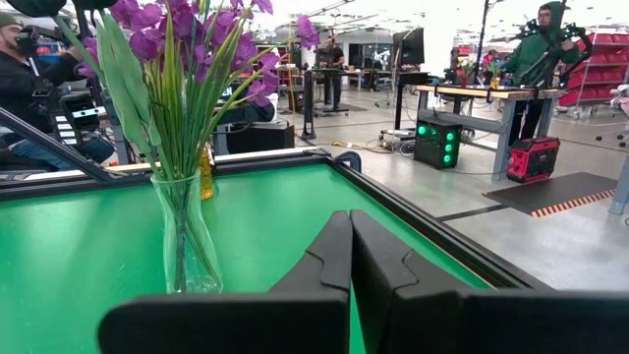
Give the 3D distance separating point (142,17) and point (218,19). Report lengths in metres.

About 0.064 metres, straight-line.

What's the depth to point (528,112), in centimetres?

It's about 305.9 centimetres away.

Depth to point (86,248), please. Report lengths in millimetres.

About 446 millimetres from the camera.

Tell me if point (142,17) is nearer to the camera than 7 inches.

no

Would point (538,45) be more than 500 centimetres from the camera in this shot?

no

